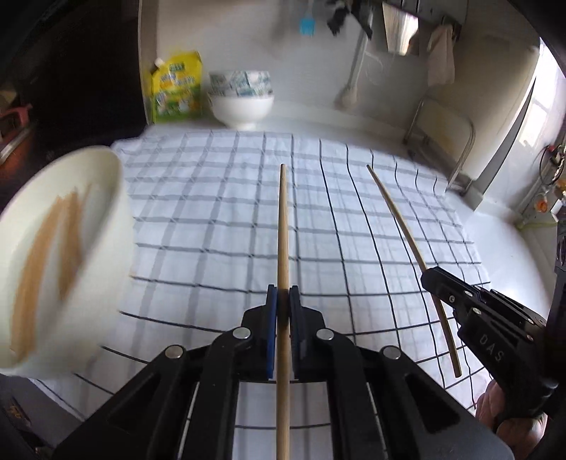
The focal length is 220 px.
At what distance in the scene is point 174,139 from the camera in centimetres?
32.6

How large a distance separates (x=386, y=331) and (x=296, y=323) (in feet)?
0.447

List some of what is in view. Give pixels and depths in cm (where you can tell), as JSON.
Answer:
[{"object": "wooden chopstick", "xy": [283, 226], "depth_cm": 15.8}, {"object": "yellow refill pouch", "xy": [176, 88], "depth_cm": 37.0}, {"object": "white bowl", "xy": [103, 219]}, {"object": "checked cloth", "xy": [219, 219], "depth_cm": 23.5}]

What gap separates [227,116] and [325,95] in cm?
24.7

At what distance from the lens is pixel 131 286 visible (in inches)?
6.65

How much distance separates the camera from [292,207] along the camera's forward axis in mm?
262

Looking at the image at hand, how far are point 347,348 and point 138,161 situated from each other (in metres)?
0.388

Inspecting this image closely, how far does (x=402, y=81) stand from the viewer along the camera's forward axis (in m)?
0.375

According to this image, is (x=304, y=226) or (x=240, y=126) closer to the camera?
(x=304, y=226)

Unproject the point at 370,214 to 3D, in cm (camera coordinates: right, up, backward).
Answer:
(11.7, 3.0, -27.3)

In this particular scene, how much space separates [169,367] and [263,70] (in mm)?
532

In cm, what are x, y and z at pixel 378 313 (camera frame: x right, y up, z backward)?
(9.2, -7.3, -18.5)

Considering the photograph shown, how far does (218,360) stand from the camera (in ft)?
0.203

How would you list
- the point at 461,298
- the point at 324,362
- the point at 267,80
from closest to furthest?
the point at 324,362, the point at 461,298, the point at 267,80

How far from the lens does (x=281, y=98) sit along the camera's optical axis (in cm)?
43.8

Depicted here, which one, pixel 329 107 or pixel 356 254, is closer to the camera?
pixel 356 254

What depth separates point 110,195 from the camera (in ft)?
0.676

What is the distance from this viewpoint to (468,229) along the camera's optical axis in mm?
296
